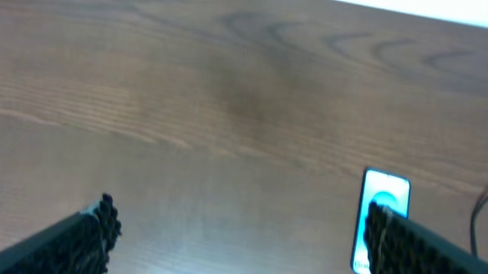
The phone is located 412 mm from the end effector's fingertips.
